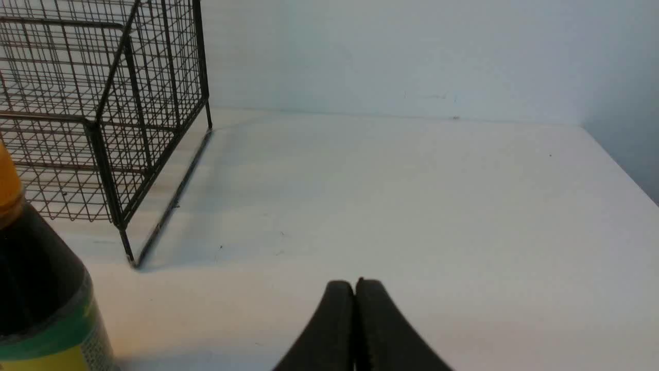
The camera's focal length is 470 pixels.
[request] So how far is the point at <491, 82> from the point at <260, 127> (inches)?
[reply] 11.1 inches.
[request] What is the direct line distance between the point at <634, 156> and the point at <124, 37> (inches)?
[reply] 24.0 inches.
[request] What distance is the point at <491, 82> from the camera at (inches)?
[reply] 22.1 inches.
